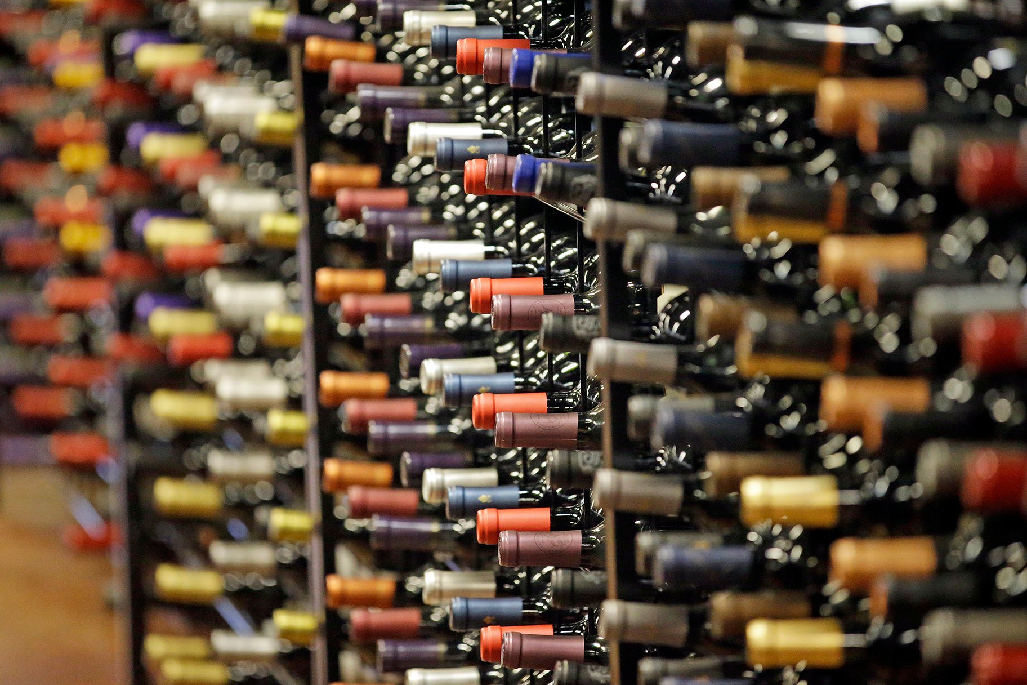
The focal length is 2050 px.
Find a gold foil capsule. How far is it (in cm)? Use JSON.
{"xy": [165, 56], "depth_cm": 177.7}
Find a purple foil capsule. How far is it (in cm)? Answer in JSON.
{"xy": [406, 436], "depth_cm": 138.3}
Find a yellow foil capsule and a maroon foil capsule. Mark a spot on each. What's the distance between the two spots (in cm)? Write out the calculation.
Yellow foil capsule: pixel (790, 500), depth ≈ 100.6 cm
Maroon foil capsule: pixel (537, 430), depth ≈ 119.9 cm
Gap in the image plane ≈ 12.4 cm
Depth gap = 119.9 - 100.6 = 19.3 cm
Total distance = √(gap in the image plane² + depth gap²) = √(12.4² + 19.3²) = 22.9 cm
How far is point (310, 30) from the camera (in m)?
1.46
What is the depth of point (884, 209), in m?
0.99
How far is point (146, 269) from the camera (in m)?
1.94
